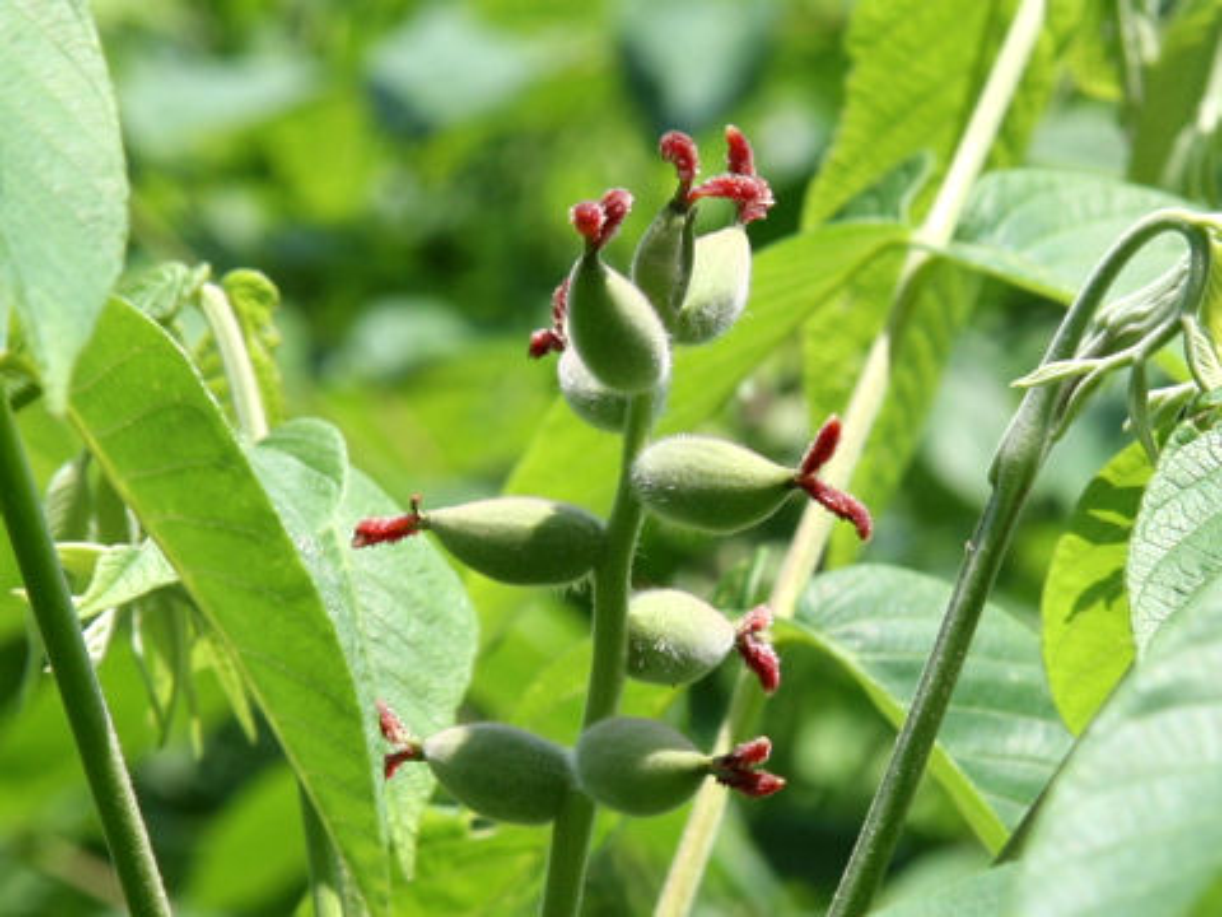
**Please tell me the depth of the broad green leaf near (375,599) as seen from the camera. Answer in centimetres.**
24.6 centimetres from the camera.

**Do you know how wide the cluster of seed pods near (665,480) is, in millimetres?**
Best guess: 35 millimetres.

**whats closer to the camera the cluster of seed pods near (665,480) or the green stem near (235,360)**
Going with the cluster of seed pods.

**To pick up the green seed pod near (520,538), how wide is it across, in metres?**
About 0.006 metres, judging by the image.

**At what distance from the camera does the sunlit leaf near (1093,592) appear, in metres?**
Approximately 0.236 metres.

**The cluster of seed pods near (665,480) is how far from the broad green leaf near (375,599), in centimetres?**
About 4.4 centimetres apart.

